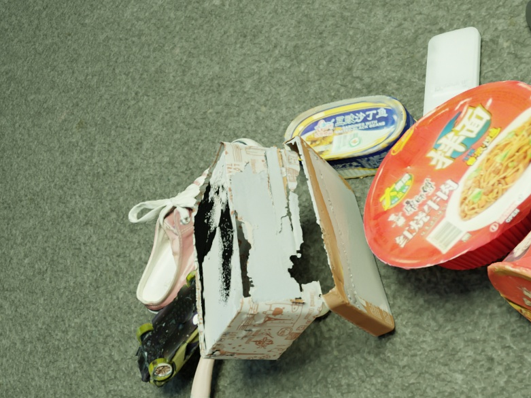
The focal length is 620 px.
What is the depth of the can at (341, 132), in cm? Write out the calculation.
Edges: (288, 125), (411, 125)
Real size: about 13.4 cm
Size in pixels = 411 - 288 = 123 px
Depth = focal length * real size / size in pixels = 620 * 13.4 / 123 = 67.5 cm
